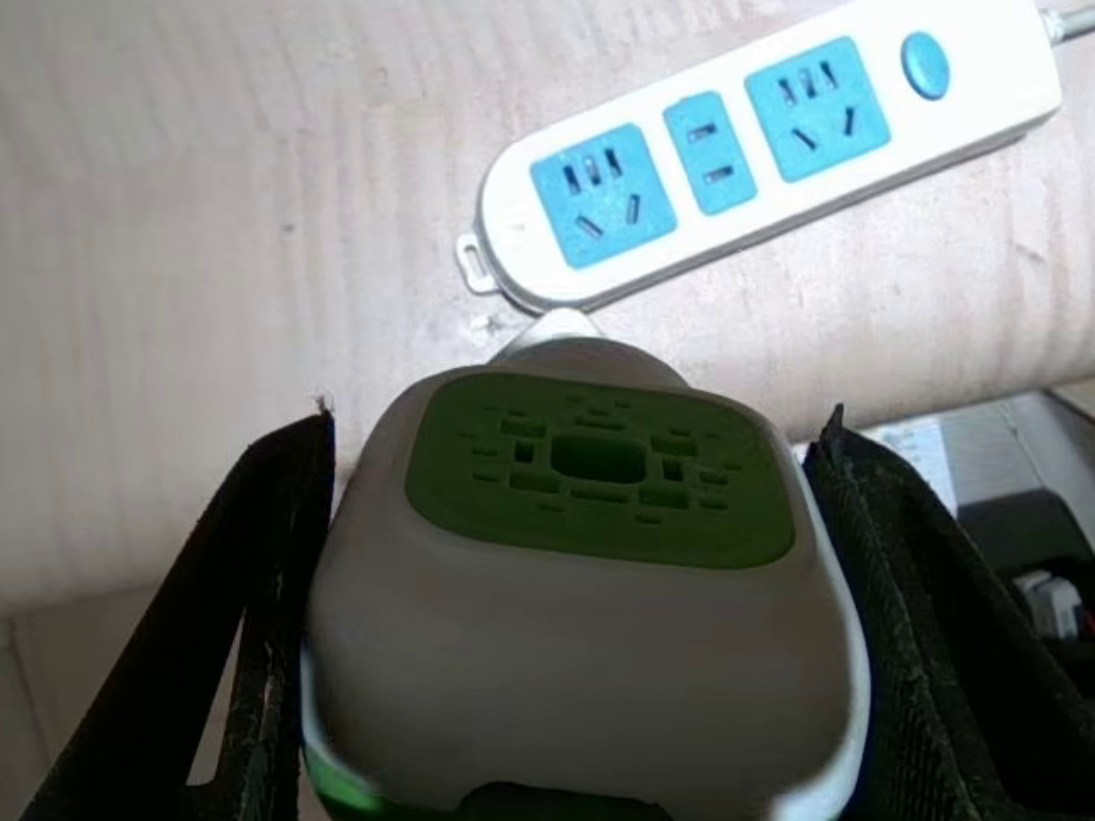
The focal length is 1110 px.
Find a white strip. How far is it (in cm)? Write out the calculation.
Position in the image: (759, 126)
Endpoints: (818, 16), (887, 186)
Apparent span = √((887 − 818)² + (186 − 16)²) = 183 px
Real span ≈ 5.2 cm
Depth = focal length × real span ÷ apparent span = 1110 × 5.2 ÷ 183 = 31.5 cm
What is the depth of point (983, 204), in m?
0.343
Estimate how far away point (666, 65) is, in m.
0.345
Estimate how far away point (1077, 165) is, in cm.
34.1
